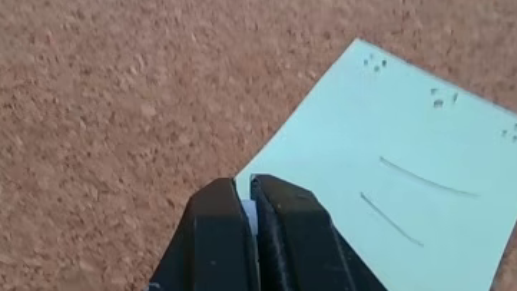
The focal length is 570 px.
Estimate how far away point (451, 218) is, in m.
0.12
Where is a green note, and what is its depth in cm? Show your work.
Pixel: (423, 205)
Opposite edges: (307, 96), (498, 263)
Size in pixels = √((498 − 307)² + (263 − 96)²) = 254 px
Real size ≈ 5.3 cm
Distance = focal length × real size / size in pixels = 570 × 5.3 / 254 = 11.9 cm
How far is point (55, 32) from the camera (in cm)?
14.0
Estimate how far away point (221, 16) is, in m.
0.15
